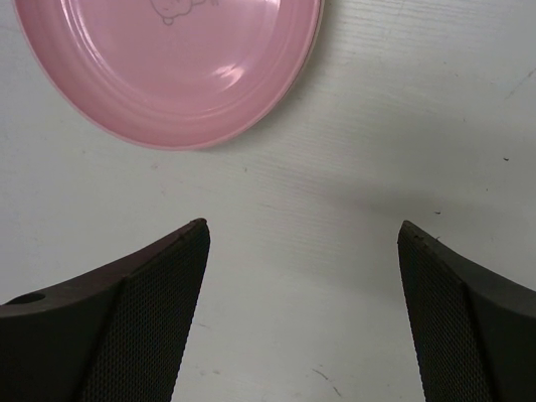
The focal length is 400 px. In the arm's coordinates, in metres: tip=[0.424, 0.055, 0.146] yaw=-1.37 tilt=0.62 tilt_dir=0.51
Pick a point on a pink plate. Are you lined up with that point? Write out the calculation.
Pink plate: at (174, 38)
Going straight down, the gripper lands at: (352, 153)
Offset right in the picture ≈ -0.126 m
Offset up in the picture ≈ 0.077 m
Picture right, in the arm's axes = (cos(yaw), sin(yaw)) = (cos(-1.37), sin(-1.37)) = (0.199, -0.980)
Picture up, in the arm's axes = (-sin(yaw), cos(yaw)) = (0.980, 0.199)
Move = offset right · picture right + offset up · picture up = -0.126 · (0.199, -0.980) + 0.077 · (0.980, 0.199) = (0.050, 0.139) m
Goal = tip + move = (0.424, 0.055) + (0.050, 0.139) = (0.474, 0.194) m
Length of the move = √(0.050² + 0.139²) = 0.148 m
Lined up (within 0.02 m)? 0.148 ≥ 0.02, so no
